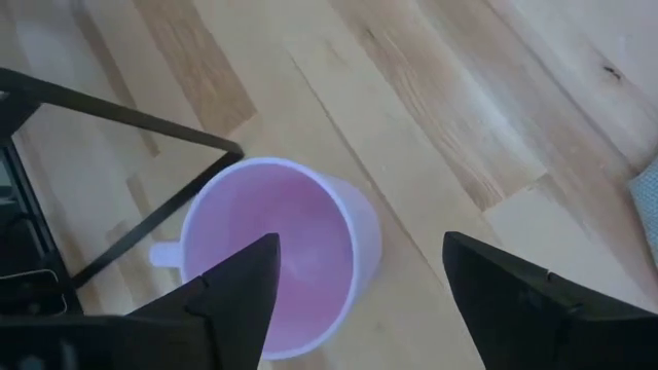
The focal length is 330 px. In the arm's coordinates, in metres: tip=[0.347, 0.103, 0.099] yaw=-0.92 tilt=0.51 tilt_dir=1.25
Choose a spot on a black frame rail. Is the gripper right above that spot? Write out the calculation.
Black frame rail: at (31, 93)
Going straight down, the gripper lands at: (400, 224)
Offset right in the image ≈ -0.111 m
Offset up in the image ≈ 0.051 m
Image right, in the arm's axes = (cos(yaw), sin(yaw)) = (cos(-0.92), sin(-0.92)) = (0.606, -0.796)
Image up, in the arm's axes = (-sin(yaw), cos(yaw)) = (0.796, 0.606)
Move = offset right × image right + offset up × image up = -0.111 × (0.606, -0.796) + 0.051 × (0.796, 0.606) = (-0.027, 0.119) m
Target = tip + move = (0.347, 0.103) + (-0.027, 0.119) = (0.320, 0.222) m
Distance to move = √((-0.027)² + 0.119²) = 0.122 m
Lined up (within 0.02 m)? 0.122 ≥ 0.02, so no
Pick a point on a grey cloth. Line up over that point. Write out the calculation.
Grey cloth: at (643, 185)
Going straight down, the gripper lands at: (400, 224)
Offset right in the image ≈ 0.126 m
Offset up in the image ≈ 0.022 m
Image right, in the arm's axes = (cos(yaw), sin(yaw)) = (cos(-0.92), sin(-0.92)) = (0.606, -0.796)
Image up, in the arm's axes = (-sin(yaw), cos(yaw)) = (0.796, 0.606)
Move = offset right × image right + offset up × image up = 0.126 × (0.606, -0.796) + 0.022 × (0.796, 0.606) = (0.094, -0.087) m
Target = tip + move = (0.347, 0.103) + (0.094, -0.087) = (0.441, 0.016) m
Distance to move = √(0.094² + (-0.087)²) = 0.128 m
Lined up already (within 0.02 m)? 0.128 ≥ 0.02, so no
